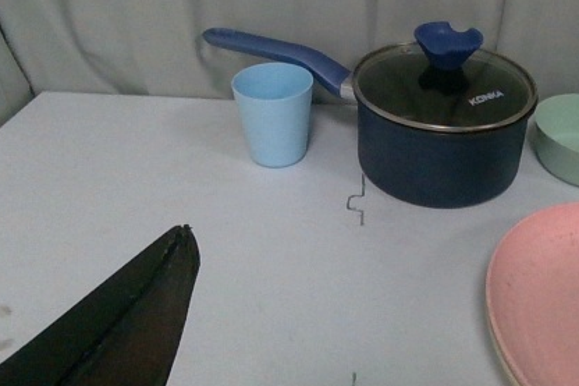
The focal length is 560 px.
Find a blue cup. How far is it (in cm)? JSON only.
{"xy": [280, 134], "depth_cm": 52.5}
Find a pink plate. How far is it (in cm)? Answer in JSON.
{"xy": [574, 318], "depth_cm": 38.8}
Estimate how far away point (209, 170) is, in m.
0.546
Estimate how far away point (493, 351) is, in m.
0.374
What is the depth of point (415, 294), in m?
0.418
